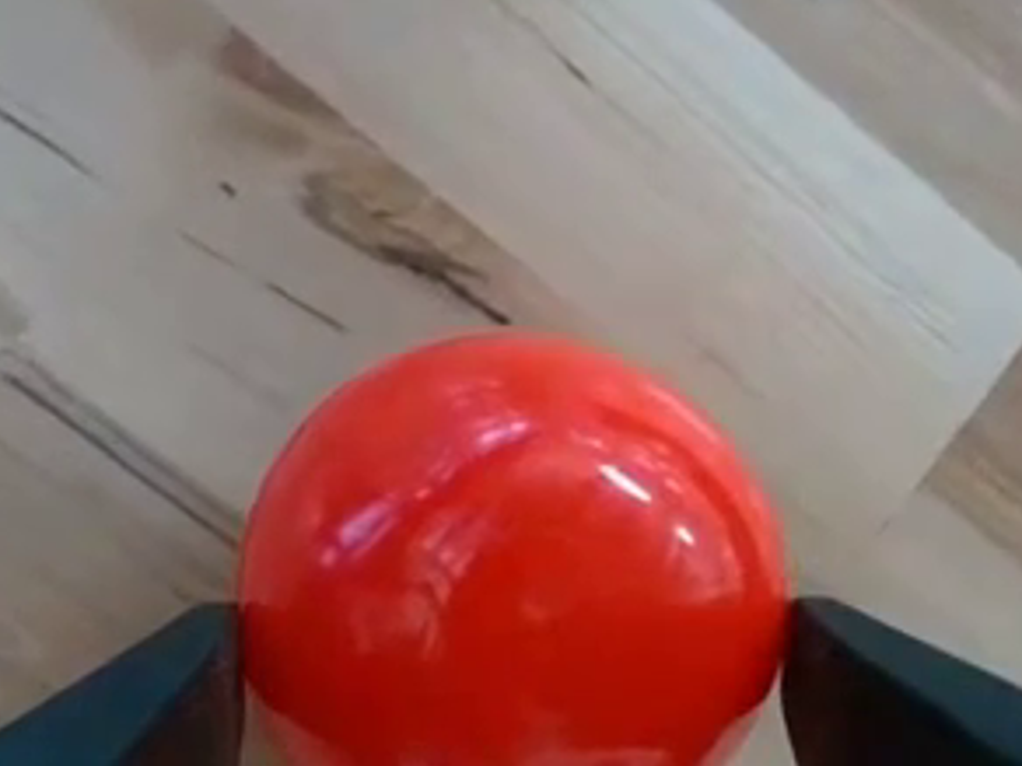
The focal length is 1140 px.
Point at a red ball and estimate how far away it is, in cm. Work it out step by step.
Position in the image: (512, 596)
Opposite edges: (292, 438), (718, 763)
Span in the image = √((718 - 292)² + (763 - 438)²) = 536 px
Physical span ≈ 5.1 cm
Depth = focal length · physical span / span in the image = 1140 · 5.1 / 536 = 10.8 cm
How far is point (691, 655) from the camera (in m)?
0.102
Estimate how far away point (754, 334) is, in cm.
14.7
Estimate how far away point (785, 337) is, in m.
0.147
